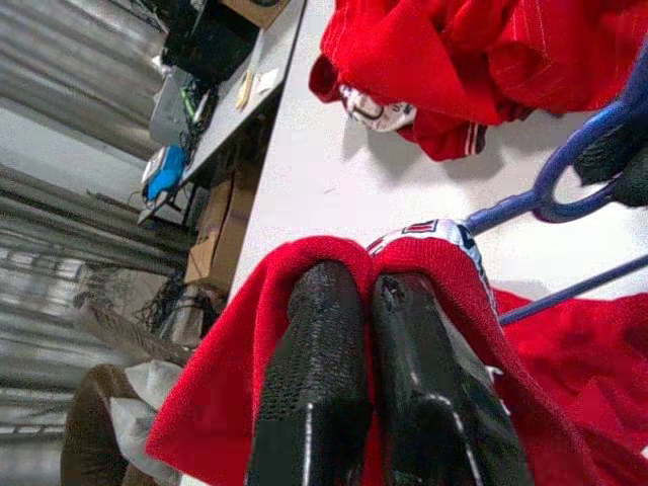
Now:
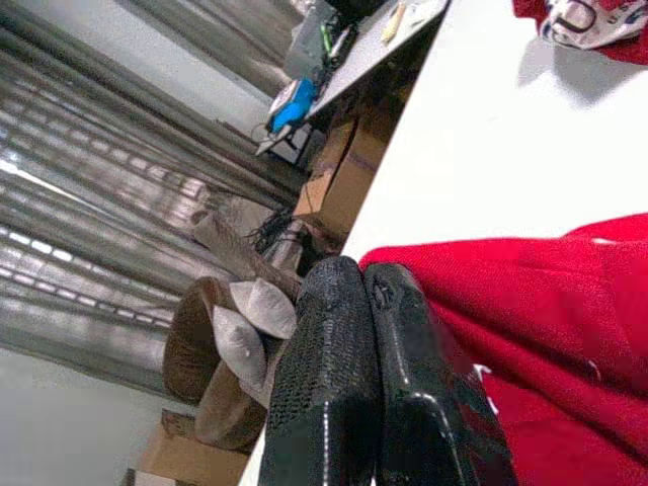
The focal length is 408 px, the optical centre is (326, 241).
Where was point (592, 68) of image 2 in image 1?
[395, 146]
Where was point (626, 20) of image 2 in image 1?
[404, 110]
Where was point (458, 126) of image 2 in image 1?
[303, 197]
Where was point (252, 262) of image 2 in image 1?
[144, 344]
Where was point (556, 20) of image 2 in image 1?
[353, 109]
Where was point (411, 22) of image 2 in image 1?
[259, 91]
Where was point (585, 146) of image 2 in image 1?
[397, 220]
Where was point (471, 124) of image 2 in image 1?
[313, 195]
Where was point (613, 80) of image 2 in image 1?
[408, 158]
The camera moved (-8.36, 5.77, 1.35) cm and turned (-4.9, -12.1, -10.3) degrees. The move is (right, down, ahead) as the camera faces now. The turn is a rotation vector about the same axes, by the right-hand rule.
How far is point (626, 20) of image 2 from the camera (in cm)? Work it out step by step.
Same point in image 1: (404, 110)
Lens distortion: small
With the camera's turn undone = (404, 110) rotated by (4.9, 12.1, 10.3) degrees = (531, 85)
Disparity in x = 531 - 626 = -95 px
Pixels from centre = 531 - 326 = 205 px
Depth = (focal length × move right - pixels from centre × move ahead) / disparity = (408 × (-8.36) - 205 × 1.35) / (-95) = (-3410.88 - 276.75) / (-95) = -3687.63 / (-95) = 38.8 cm
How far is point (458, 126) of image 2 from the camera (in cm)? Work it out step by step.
Same point in image 1: (303, 197)
Lens distortion: small
With the camera's turn undone = (303, 197) rotated by (4.9, 12.1, 10.3) degrees = (401, 165)
Disparity in x = 401 - 458 = -57 px
Pixels from centre = 401 - 326 = 75 px
Depth = (focal length × move right - pixels from centre × move ahead) / disparity = (408 × (-8.36) - 75 × 1.35) / (-57) = (-3410.88 - 101.25) / (-57) = -3512.13 / (-57) = 61.6 cm
